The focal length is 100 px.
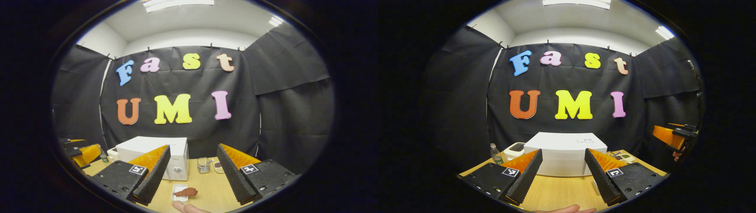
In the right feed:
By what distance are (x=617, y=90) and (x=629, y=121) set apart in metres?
0.40

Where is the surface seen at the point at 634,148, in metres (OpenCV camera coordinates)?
(0.779, 0.519, 0.777)

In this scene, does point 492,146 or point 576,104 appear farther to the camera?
point 576,104

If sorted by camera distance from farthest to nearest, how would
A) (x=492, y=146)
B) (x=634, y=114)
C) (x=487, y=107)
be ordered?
(x=634, y=114) → (x=487, y=107) → (x=492, y=146)

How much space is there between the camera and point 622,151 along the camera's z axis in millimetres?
650

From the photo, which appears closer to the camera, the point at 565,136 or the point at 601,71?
the point at 565,136

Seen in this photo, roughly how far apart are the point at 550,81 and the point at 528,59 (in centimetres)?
39.6

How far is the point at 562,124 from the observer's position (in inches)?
31.74

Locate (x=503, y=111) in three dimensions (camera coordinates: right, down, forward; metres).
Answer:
(-0.572, 0.036, 0.733)

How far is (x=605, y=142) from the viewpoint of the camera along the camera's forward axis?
2.641 ft

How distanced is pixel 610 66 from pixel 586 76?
376 mm

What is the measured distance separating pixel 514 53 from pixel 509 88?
505 mm

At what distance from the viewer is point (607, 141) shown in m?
0.81

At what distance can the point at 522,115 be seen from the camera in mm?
770

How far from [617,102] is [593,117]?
0.999ft

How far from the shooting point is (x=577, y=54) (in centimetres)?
89.8

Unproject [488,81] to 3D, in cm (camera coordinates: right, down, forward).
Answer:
(-77.1, -29.2, 67.1)

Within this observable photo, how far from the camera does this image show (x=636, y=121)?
798 mm

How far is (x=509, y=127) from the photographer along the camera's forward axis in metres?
0.73

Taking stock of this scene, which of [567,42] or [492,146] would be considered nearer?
[492,146]

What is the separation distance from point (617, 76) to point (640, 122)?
0.62 metres

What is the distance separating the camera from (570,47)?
89.8 centimetres

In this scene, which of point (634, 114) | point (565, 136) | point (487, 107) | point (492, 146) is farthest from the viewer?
point (634, 114)
